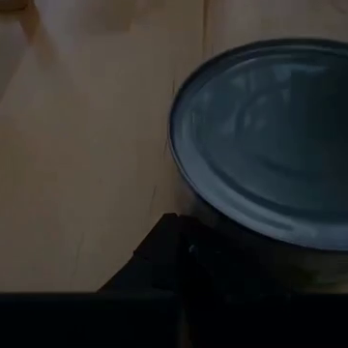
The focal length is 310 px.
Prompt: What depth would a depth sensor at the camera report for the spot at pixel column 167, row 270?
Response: Somewhere near 2.6 inches.

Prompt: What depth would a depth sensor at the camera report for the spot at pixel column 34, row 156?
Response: Somewhere near 5.6 inches.

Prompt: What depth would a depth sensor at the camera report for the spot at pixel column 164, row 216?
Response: Somewhere near 4.2 inches.

